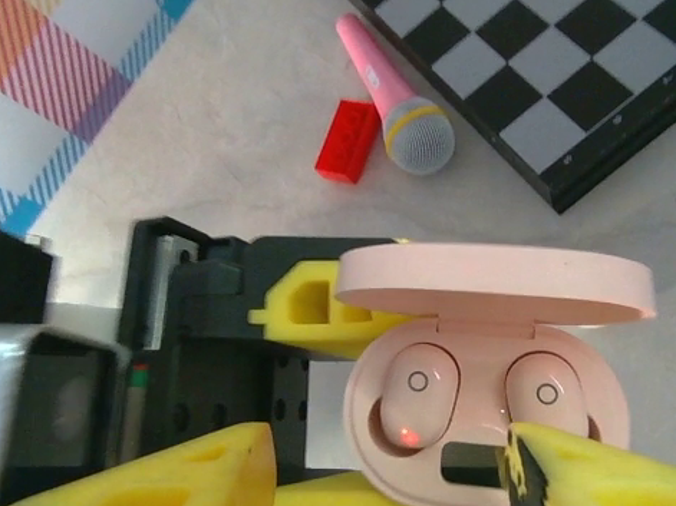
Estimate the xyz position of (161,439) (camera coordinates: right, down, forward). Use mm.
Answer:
(-40, 43, 133)

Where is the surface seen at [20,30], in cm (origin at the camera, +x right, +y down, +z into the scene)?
(-30.5, -21.5, 55.9)

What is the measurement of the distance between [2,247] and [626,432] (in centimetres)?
11.9

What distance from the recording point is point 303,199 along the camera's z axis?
47.2 cm

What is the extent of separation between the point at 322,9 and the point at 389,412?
0.487 meters

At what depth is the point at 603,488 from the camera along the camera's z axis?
6.7 centimetres

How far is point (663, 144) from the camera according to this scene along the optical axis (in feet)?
1.194

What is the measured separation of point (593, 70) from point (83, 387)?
0.362 metres

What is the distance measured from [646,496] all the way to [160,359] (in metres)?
0.108

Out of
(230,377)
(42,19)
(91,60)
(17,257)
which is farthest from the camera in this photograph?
(91,60)

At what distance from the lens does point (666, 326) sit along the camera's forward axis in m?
0.333

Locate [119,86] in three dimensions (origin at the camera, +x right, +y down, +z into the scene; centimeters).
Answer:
(-25.0, -19.2, 66.1)

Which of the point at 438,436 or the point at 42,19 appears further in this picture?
the point at 42,19

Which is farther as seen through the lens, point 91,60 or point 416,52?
point 91,60

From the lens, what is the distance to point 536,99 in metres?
0.368

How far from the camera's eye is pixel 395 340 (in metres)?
0.126

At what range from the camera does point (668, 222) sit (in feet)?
1.146

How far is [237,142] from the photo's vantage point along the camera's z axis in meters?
0.520

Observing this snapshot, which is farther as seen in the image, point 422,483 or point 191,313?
point 191,313

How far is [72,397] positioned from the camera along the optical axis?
0.315 ft

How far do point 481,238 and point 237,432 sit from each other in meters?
0.335

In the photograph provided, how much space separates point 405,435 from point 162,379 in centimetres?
5.9

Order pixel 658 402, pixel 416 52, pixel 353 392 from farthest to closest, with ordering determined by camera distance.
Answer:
pixel 416 52 > pixel 658 402 > pixel 353 392
